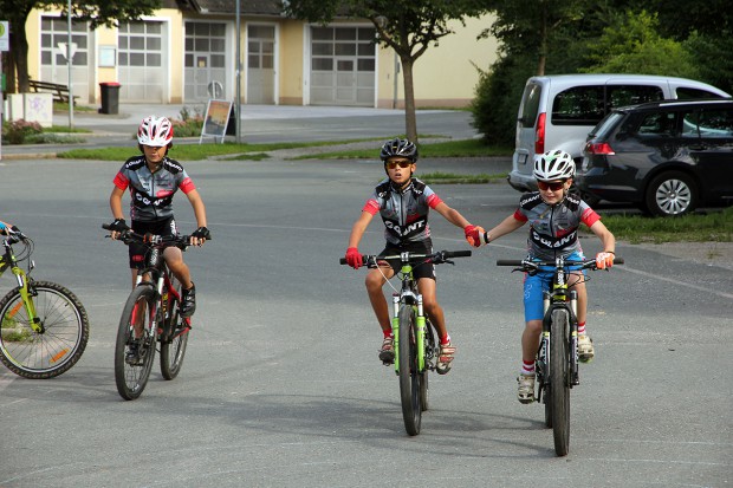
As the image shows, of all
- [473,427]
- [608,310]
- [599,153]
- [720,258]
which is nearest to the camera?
[473,427]

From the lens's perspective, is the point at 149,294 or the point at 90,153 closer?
the point at 149,294

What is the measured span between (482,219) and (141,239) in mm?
19405

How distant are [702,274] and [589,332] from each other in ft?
20.3

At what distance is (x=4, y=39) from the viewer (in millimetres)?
57576

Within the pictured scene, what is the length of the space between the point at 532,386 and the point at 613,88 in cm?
2527

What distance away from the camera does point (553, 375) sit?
12.6m

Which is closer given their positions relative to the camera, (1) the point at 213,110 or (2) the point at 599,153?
(2) the point at 599,153

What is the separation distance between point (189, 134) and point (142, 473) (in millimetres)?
66358

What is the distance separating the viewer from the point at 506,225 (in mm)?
14182

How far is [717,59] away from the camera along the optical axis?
50083 mm

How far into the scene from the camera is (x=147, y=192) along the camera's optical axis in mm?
16775

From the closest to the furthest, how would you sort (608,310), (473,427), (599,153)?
1. (473,427)
2. (608,310)
3. (599,153)

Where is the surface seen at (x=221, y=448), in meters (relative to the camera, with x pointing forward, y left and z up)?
(13.10, 0.75, -1.06)

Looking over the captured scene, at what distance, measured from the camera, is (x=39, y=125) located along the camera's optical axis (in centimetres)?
7572

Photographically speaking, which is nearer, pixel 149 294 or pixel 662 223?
pixel 149 294

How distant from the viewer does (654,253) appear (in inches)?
1132

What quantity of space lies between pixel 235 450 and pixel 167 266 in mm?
3696

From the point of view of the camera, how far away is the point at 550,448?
13.1 m

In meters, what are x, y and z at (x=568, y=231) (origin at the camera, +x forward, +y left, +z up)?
(14.05, -1.12, 0.07)

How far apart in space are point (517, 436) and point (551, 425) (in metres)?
0.42

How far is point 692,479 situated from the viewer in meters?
11.8

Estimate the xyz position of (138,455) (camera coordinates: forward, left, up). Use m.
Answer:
(12.83, 1.15, -1.07)
